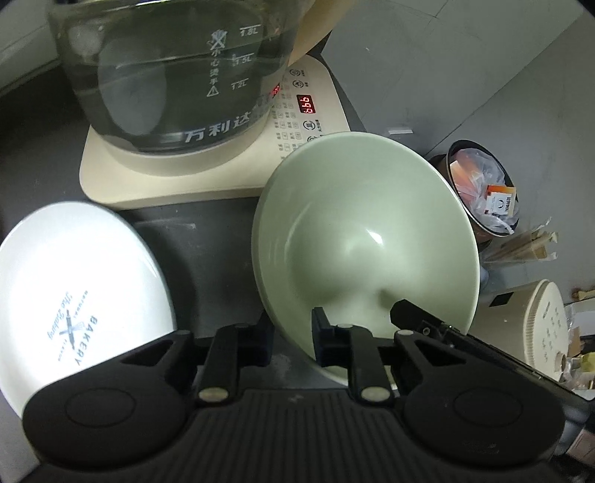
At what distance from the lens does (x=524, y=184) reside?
50.0 cm

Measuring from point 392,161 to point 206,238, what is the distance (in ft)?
0.46

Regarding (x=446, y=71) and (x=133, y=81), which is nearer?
(x=133, y=81)

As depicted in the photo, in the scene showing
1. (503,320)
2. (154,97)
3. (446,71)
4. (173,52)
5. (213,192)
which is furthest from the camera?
(446,71)

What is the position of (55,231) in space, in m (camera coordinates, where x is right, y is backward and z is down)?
(-0.167, -0.141, -0.013)

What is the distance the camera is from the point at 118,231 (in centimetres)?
14.9

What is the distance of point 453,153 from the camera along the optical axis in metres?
0.48

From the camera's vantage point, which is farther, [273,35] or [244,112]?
[244,112]

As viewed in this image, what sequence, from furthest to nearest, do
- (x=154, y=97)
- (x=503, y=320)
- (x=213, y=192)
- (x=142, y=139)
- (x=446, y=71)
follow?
(x=446, y=71) > (x=503, y=320) > (x=213, y=192) > (x=142, y=139) > (x=154, y=97)

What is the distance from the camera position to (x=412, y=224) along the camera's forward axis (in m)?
0.19

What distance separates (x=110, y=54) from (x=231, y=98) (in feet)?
0.22

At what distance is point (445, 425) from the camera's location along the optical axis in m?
0.04

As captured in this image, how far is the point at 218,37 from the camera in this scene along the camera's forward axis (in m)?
0.08

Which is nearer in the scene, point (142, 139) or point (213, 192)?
point (142, 139)

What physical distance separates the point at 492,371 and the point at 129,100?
17.9 cm

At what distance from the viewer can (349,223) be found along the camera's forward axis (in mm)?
197

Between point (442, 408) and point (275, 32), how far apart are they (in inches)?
5.95

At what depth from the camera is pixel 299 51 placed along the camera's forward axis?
0.621 ft

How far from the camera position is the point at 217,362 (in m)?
0.07

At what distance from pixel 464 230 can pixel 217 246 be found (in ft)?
0.57

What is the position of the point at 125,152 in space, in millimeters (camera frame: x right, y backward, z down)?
(-107, -144, -61)

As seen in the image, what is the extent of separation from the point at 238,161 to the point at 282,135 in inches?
1.66

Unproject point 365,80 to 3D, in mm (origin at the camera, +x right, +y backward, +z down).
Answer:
(116, -382, -275)
